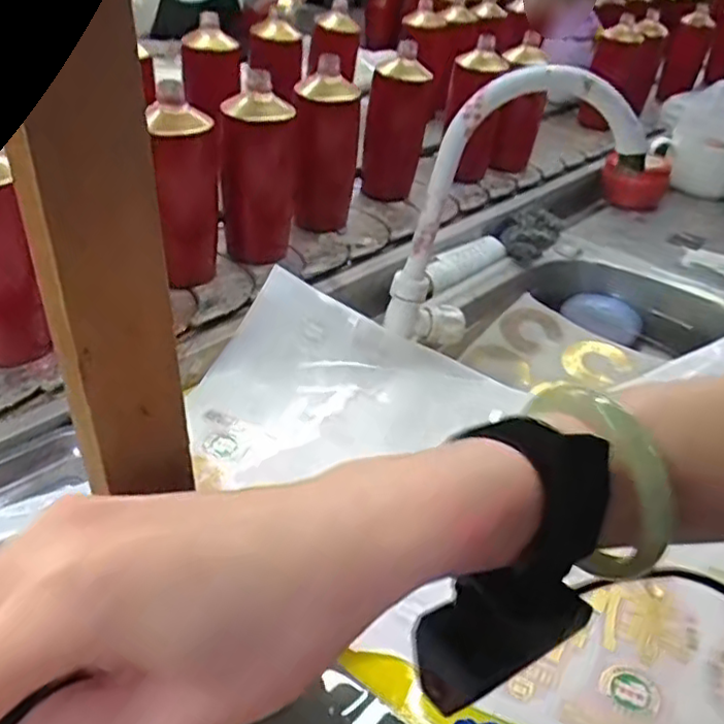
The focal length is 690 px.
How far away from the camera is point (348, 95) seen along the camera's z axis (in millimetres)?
816

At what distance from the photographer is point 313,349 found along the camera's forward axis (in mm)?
677

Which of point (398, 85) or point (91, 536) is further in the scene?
point (398, 85)

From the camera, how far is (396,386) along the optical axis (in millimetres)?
661

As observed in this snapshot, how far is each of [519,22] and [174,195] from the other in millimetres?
986

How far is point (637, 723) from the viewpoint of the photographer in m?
0.396

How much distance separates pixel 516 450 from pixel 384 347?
44.8cm

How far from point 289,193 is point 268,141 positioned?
7.4 cm

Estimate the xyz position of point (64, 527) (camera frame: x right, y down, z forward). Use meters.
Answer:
(-0.076, 0.042, 0.174)

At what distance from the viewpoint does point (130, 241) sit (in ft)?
0.767

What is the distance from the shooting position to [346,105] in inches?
32.48

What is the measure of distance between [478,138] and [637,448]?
2.825 ft

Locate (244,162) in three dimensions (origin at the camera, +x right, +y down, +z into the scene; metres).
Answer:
(-0.128, -0.219, 0.751)

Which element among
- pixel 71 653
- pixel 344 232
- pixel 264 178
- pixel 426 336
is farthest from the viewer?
pixel 344 232

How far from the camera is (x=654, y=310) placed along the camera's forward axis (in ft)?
3.045

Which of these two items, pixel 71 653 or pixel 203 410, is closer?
pixel 71 653

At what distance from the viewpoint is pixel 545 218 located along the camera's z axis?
96.9cm

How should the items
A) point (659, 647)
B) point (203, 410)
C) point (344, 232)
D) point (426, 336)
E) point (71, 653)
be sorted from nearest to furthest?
point (71, 653) < point (659, 647) < point (203, 410) < point (426, 336) < point (344, 232)

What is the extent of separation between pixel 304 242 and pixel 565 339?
360mm

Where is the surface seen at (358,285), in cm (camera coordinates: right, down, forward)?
(-0.4, -8.3, 74.1)

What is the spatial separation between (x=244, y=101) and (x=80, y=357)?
549 mm

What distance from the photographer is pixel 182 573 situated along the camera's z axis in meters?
0.169

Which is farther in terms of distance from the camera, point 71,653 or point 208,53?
point 208,53
